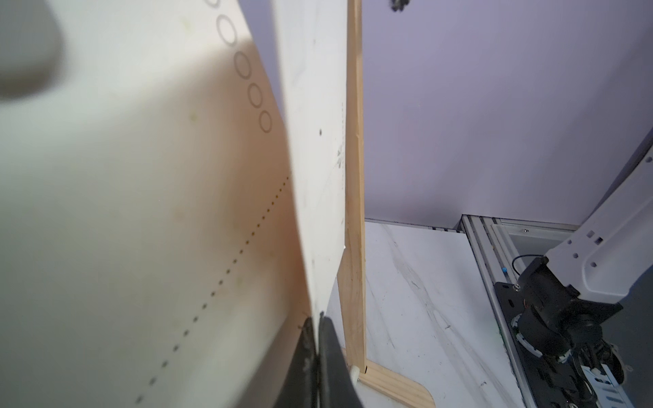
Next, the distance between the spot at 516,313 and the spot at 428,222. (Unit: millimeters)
296 mm
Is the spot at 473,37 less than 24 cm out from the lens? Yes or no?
no
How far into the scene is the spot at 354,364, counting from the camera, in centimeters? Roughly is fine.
35 cm
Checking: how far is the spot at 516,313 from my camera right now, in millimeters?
416 mm
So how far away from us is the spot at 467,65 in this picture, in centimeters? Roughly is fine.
45 cm
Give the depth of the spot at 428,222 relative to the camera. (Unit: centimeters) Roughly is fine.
68 cm
